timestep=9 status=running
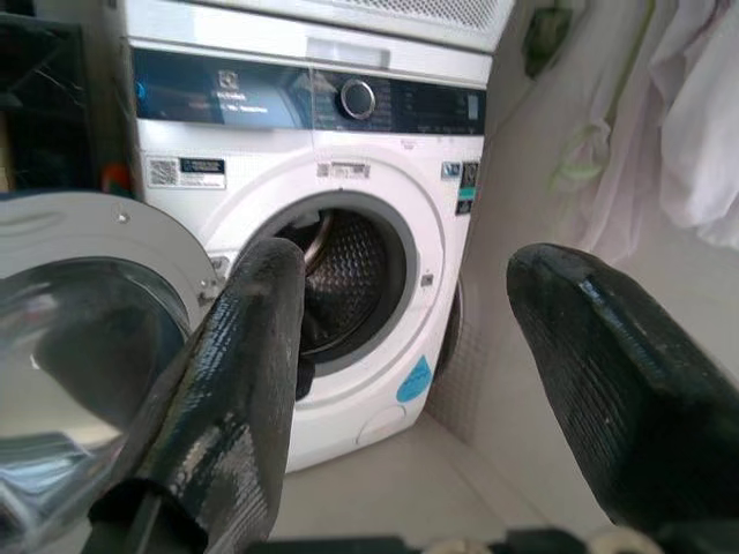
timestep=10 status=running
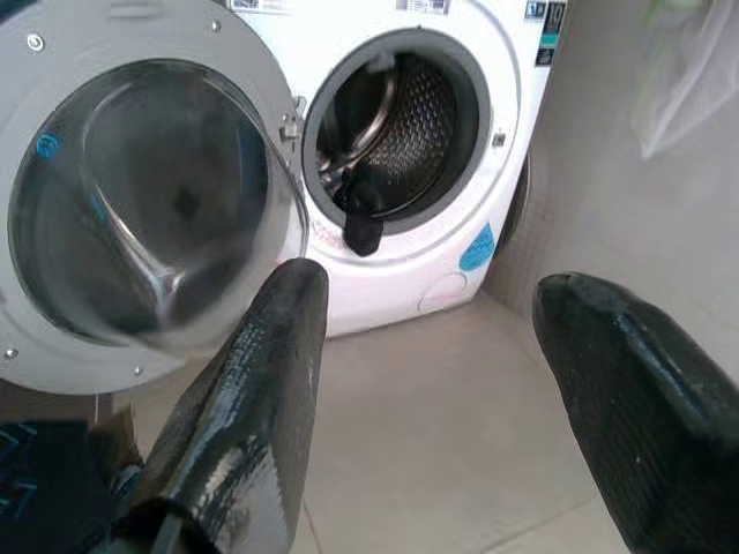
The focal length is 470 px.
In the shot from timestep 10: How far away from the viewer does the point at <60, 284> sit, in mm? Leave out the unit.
434
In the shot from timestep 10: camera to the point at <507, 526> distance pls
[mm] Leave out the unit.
731
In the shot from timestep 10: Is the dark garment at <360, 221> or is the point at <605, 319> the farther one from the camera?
dark garment at <360, 221>
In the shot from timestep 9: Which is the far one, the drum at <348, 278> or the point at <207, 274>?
drum at <348, 278>
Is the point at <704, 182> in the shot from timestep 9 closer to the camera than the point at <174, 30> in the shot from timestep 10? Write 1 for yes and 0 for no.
0
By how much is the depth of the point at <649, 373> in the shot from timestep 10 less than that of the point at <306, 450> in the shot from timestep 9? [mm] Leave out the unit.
840
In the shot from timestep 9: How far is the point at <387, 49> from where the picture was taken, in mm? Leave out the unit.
664
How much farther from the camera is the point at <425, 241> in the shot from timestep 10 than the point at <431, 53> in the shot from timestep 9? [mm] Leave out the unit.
206
